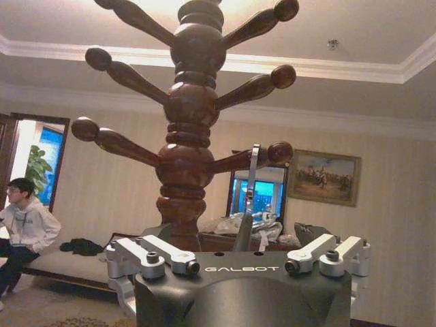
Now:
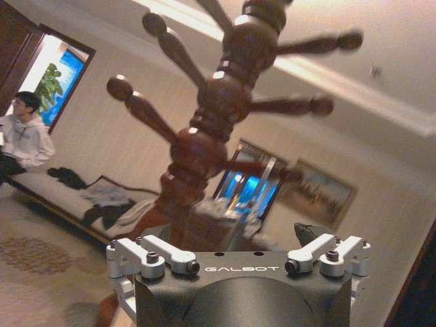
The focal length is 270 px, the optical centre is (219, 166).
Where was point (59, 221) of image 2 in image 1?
[87, 293]
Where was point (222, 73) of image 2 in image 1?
[181, 83]
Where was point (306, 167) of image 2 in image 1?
[304, 155]
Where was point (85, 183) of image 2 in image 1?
[100, 246]
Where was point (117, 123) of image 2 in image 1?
[112, 178]
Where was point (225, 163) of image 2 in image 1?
[213, 165]
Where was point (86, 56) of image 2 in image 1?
[63, 126]
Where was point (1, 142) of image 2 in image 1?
[7, 235]
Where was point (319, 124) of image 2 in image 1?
[301, 110]
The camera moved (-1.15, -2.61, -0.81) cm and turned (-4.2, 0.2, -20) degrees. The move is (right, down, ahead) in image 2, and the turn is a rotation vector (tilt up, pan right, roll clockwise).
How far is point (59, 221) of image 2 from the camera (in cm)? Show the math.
Match in image 1: (87, 293)
Lens distortion: small
Without the rotation = (87, 293) rotated by (4.2, -0.2, 20) degrees = (58, 219)
Disparity in y = 219 - 221 = -2 px, too small to triangulate
Estimated depth ≈ 310.1 cm
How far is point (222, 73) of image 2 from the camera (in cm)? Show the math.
Match in image 1: (181, 83)
Lens distortion: small
Without the rotation = (181, 83) rotated by (4.2, -0.2, 20) degrees = (214, 53)
Disparity in y = 53 - 73 = -20 px
Pixels from centre = 53 - 166 = -113 px
Depth = (focal length · move down - pixels from centre · move ahead) / disparity = (270 · (-2.61) - (-113) · (-0.81)) / (-20) = (-704.7 - 91.53) / (-20) = -796.23 / (-20) = 39.8 cm
